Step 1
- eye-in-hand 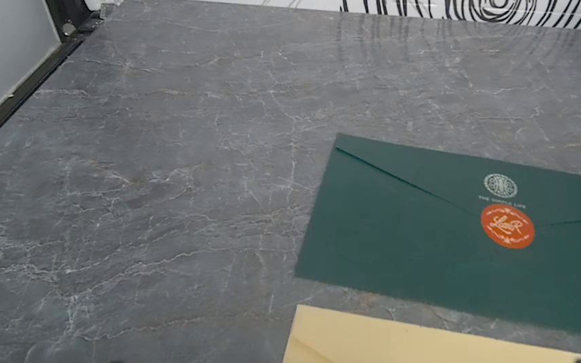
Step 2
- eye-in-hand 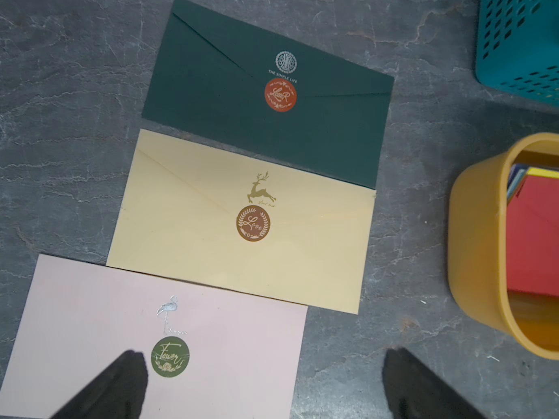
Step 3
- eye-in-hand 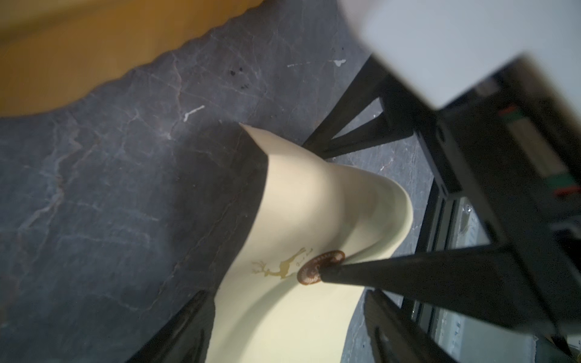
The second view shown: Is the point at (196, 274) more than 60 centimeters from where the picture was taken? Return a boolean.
False

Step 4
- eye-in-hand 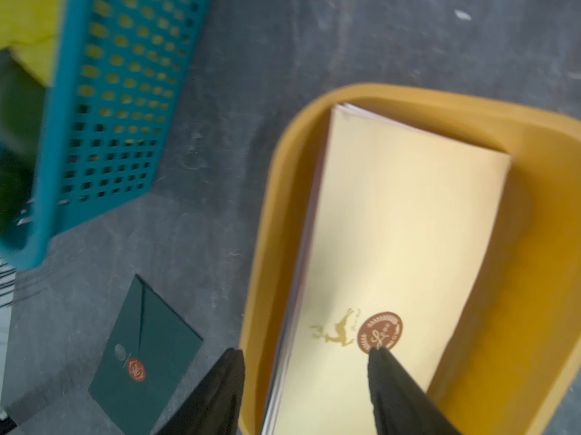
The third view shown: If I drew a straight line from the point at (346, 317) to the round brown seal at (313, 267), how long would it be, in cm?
approx 7 centimeters

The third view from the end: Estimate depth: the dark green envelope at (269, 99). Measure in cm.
25 centimeters or so.

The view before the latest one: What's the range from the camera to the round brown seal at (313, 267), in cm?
12 centimeters from the camera.

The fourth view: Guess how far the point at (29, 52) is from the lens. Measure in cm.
The point at (29, 52) sits about 15 centimeters away.

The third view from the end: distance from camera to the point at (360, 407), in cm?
25 centimeters, roughly.

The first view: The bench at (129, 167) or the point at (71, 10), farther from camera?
The point at (71, 10) sits farther back.

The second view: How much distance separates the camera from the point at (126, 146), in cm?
Roughly 22 centimeters.

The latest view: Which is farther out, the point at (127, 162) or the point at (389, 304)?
The point at (127, 162) is further.

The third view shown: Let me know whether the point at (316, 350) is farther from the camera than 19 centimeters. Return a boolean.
False

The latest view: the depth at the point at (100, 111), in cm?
16 centimeters or so.

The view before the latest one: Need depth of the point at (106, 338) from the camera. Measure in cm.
Roughly 9 centimeters from the viewpoint.

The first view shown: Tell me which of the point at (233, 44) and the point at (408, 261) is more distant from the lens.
The point at (233, 44) lies farther out.

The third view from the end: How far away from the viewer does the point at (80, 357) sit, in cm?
I'd estimate 20 centimeters.

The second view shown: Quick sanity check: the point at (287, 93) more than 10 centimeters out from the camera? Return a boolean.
True

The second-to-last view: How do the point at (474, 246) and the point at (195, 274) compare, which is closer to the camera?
The point at (474, 246) is the nearer one.

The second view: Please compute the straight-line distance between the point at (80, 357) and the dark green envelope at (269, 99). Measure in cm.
About 25 centimeters, straight-line.

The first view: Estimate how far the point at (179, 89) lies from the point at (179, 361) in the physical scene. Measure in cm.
Approximately 19 centimeters.

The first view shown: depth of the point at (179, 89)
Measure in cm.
About 35 centimeters from the camera.

